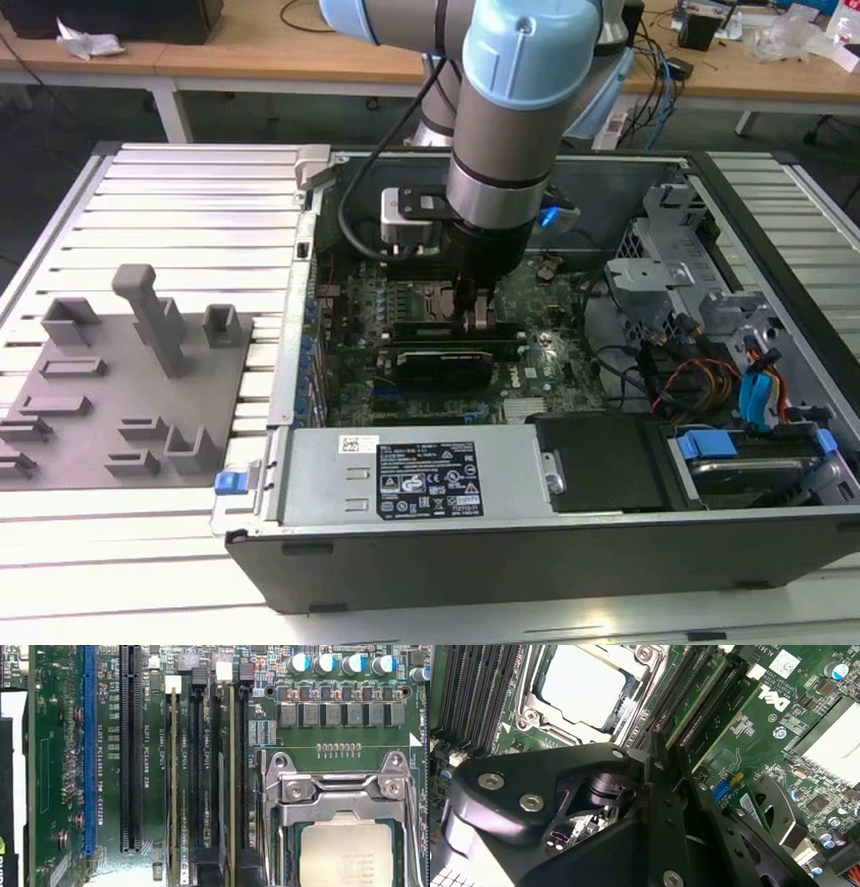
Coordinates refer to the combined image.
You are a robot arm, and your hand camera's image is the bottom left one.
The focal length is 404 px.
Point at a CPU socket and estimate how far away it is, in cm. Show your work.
Location: (345, 854)
Edge pixels: (261, 836), (418, 836)
Apparent size = 418 - 261 = 157 px
Physical size ≈ 7.4 cm
Depth = focal length * physical size / apparent size = 404 * 7.4 / 157 = 19.0 cm
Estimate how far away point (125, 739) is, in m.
0.177
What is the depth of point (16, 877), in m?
0.108
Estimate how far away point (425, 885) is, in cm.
18.8
